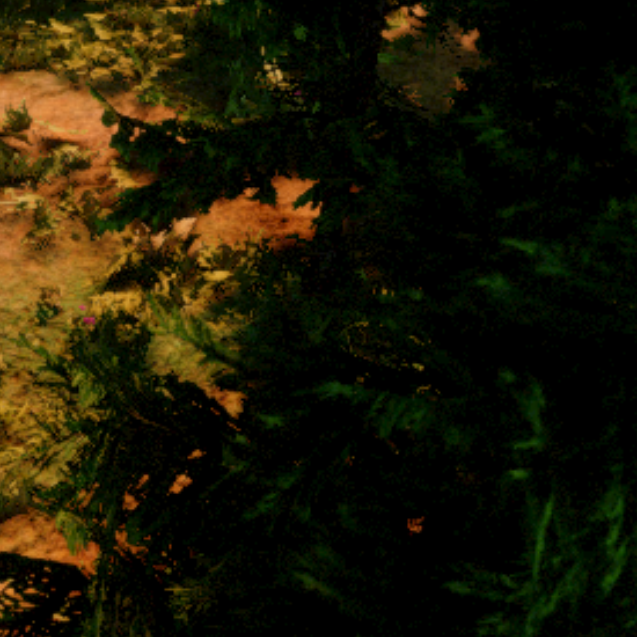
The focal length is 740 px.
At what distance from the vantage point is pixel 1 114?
4.59 metres

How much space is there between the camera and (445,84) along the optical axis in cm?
526

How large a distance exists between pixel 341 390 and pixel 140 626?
60 centimetres

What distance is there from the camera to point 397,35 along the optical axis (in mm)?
5569

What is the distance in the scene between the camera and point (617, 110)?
0.49 metres

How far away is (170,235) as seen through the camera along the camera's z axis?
149 inches

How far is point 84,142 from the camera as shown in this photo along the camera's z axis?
4.49 m

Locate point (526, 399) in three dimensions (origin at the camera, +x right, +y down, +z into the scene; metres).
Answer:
(0.14, 0.05, 0.49)

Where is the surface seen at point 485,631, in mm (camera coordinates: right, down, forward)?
(122, 218, 579)

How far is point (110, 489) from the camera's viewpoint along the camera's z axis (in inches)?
38.4

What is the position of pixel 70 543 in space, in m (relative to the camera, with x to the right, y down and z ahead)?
(-0.26, 0.23, 0.85)

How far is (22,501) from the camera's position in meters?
3.03

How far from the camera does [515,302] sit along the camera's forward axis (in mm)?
459
